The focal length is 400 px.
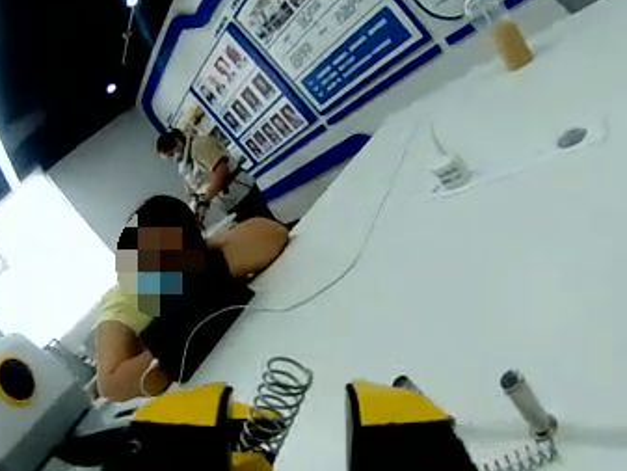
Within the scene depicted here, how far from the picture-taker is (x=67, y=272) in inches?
156.13

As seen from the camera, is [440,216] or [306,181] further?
[306,181]

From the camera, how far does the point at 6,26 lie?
206.5 cm

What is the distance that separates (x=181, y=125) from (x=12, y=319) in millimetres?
3147

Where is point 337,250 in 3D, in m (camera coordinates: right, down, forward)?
(0.039, 0.024, 0.637)

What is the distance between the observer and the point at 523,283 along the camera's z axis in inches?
10.97

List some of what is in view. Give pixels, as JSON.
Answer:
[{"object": "spring", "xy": [280, 401]}]

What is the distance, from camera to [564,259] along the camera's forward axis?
260 mm

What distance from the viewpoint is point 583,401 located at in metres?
0.166

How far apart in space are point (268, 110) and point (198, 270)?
2.890 meters

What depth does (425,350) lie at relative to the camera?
1.005ft

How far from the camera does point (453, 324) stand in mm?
307

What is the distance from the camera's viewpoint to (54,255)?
12.797 ft

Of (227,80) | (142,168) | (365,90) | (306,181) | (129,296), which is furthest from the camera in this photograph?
(142,168)

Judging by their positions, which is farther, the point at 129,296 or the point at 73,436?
the point at 129,296

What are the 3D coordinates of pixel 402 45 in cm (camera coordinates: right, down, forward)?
(57.4, -117.2, 219.9)

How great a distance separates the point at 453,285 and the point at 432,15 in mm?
2124

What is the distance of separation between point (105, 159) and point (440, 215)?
193.77 inches
